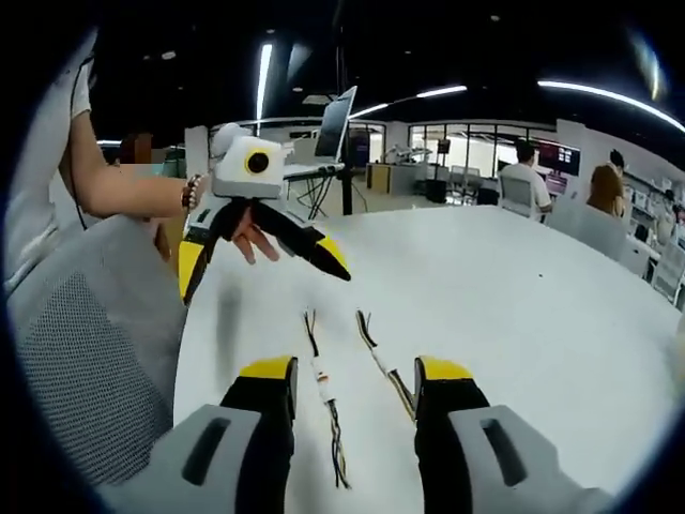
the monitor at [337, 123] to the surface at [306, 330] dist:
24 inches.
the surface at [264, 337] to the surface at [245, 245] dist:
4 inches.
the surface at [499, 257] to the surface at [448, 171] dist:
219 inches.
the surface at [173, 360] to the surface at [206, 381] dist:
3 inches.
camera proximity the surface at [306, 330] vs the monitor at [337, 123]:
The surface at [306, 330].
the surface at [206, 381]/the surface at [245, 245] closer to camera:
The surface at [206, 381].
